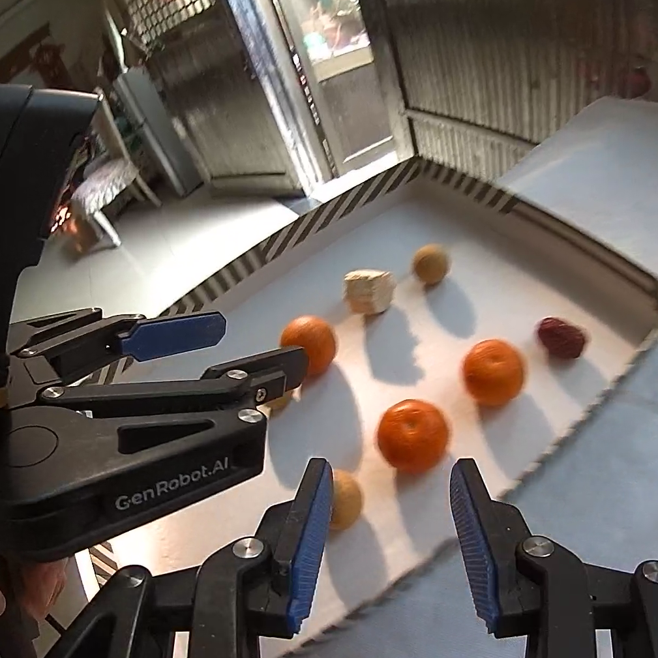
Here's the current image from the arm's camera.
From the viewpoint of someone looking back toward the camera, is the red date at [562, 336] left of the beige chunk at [369, 289]? Yes.
If this photo were flipped horizontally, which side of the beige chunk at [369, 289] would the red date at [562, 336] appear on, left or right? Left.
